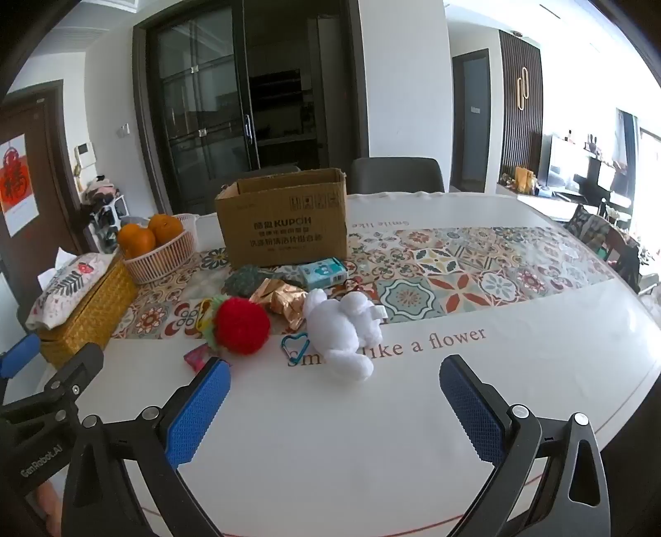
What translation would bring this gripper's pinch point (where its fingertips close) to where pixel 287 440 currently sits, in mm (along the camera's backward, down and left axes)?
(-98, 127, 50)

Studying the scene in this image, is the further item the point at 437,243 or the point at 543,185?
the point at 543,185

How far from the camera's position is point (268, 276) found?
0.422m

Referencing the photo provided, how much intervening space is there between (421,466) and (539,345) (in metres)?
0.254

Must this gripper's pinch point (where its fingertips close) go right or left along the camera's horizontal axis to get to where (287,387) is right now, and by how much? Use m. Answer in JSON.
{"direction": "left", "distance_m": 0.057}

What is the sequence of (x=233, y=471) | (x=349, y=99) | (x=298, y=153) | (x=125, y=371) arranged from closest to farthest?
(x=233, y=471), (x=125, y=371), (x=349, y=99), (x=298, y=153)

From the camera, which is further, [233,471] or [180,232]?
[180,232]

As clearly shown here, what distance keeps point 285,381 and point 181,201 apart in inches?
74.70

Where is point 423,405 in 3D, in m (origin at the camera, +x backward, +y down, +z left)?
(-0.248, 0.135, -0.099)

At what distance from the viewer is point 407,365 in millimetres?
293

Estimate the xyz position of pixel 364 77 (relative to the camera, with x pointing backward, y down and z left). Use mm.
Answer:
(-1156, -1255, -186)

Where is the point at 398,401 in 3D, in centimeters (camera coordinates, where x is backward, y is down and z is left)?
(-25.6, 13.0, -7.2)

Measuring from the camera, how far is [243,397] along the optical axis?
268 millimetres

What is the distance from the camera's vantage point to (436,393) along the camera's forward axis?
258 millimetres

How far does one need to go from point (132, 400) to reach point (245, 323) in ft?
0.722

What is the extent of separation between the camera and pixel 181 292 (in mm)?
446

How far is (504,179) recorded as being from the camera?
2.176 m

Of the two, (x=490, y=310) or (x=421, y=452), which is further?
(x=490, y=310)

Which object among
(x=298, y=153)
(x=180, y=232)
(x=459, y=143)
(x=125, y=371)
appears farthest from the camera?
(x=459, y=143)

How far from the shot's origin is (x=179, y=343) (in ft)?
1.110

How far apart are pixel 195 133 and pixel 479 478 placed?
2052 mm

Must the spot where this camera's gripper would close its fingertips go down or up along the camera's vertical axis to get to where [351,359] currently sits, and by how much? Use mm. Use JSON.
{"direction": "down", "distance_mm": 43}

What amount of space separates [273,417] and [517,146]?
3.296 m

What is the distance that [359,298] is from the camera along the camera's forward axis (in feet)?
0.987

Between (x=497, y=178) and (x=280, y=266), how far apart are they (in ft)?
9.736

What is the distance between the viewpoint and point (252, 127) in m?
1.388

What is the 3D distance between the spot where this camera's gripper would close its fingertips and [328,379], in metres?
0.175
